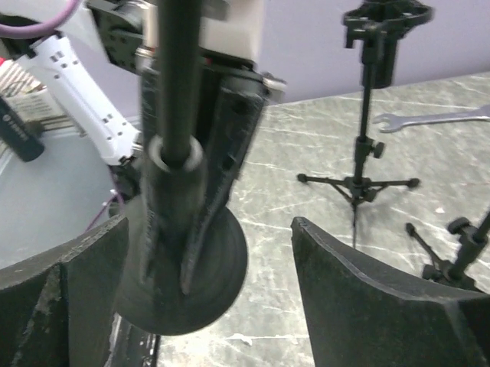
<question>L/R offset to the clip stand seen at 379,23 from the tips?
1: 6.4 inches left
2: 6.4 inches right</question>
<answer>2</answer>
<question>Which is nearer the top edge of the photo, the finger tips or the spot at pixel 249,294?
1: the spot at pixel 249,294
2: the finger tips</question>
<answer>2</answer>
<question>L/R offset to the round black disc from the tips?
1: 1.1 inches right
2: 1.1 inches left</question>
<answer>2</answer>
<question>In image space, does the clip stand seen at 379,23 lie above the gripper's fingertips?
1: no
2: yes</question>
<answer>2</answer>
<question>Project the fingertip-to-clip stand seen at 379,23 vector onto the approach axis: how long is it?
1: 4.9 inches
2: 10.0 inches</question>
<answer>2</answer>
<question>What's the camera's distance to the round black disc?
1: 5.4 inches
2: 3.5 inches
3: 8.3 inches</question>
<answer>3</answer>
